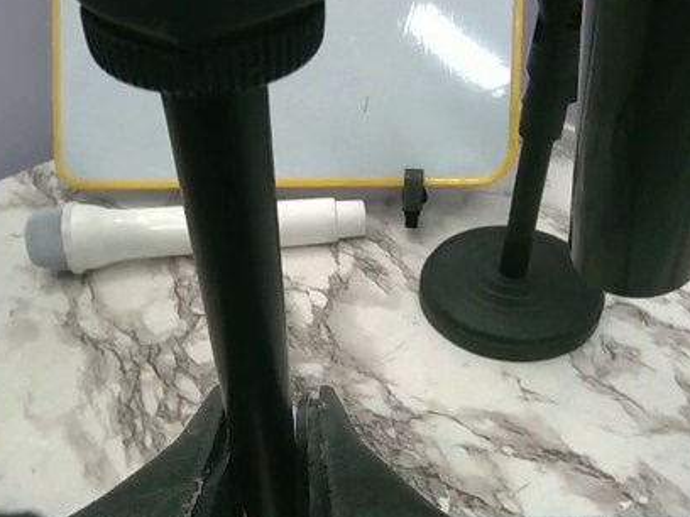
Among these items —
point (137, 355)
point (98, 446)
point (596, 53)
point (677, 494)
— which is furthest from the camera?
point (137, 355)

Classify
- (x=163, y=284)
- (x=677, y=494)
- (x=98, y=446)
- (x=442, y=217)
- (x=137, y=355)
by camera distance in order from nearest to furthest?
(x=677, y=494)
(x=98, y=446)
(x=137, y=355)
(x=163, y=284)
(x=442, y=217)

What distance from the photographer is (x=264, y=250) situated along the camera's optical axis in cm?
7.3

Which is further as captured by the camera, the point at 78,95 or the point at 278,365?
the point at 78,95

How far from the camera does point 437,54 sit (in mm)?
470

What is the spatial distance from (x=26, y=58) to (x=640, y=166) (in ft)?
1.88

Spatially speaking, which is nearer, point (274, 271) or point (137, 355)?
point (274, 271)

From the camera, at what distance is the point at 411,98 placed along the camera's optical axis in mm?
473

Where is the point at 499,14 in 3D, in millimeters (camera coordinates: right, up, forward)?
(103, 162, 463)

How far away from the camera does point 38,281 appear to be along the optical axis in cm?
45.9

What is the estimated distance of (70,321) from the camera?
42.5cm

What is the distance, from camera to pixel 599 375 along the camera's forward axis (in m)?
0.38

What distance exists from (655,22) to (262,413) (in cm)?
9.3

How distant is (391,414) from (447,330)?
0.07 m

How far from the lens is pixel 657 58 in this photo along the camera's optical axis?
124 mm

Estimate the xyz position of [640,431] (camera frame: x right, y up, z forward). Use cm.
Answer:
(15.4, -9.1, 34.7)

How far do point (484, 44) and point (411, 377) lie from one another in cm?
23.5

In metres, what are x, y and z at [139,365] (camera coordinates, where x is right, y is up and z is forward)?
(-0.125, -0.065, 0.394)

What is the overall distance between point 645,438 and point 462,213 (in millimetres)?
212

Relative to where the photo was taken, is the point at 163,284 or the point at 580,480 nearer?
the point at 580,480

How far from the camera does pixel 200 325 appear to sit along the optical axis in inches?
16.53

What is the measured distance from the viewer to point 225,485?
9.6 centimetres

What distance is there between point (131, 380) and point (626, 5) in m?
0.34
